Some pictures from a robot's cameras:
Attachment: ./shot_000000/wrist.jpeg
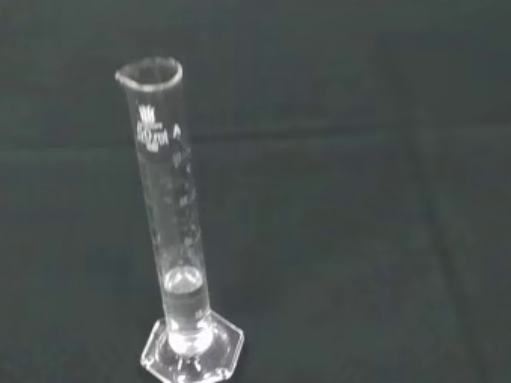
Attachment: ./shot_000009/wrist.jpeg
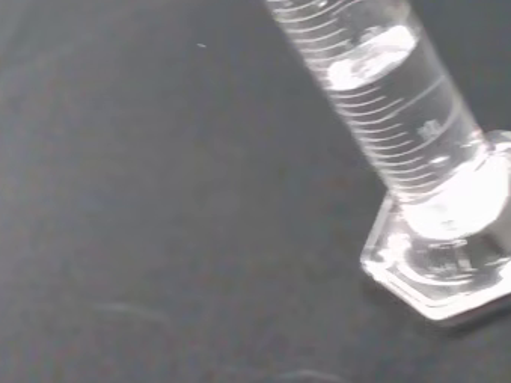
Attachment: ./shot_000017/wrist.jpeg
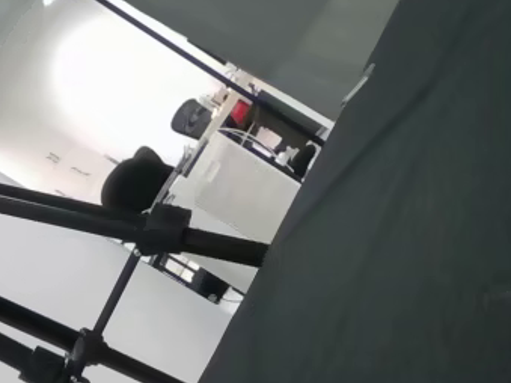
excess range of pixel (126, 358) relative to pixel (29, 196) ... 23.6 centimeters
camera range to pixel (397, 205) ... 40.4 centimeters
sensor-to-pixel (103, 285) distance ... 213.7 centimeters
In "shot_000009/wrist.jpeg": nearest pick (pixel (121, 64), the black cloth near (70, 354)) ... the black cloth near (70, 354)
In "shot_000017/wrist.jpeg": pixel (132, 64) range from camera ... 633.6 centimeters
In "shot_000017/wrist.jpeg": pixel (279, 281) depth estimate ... 55.6 centimeters
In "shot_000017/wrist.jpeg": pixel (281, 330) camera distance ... 47.1 centimeters
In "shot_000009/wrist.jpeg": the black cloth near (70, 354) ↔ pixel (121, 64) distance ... 18.0 centimeters
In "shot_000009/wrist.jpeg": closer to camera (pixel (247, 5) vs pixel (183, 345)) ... pixel (183, 345)
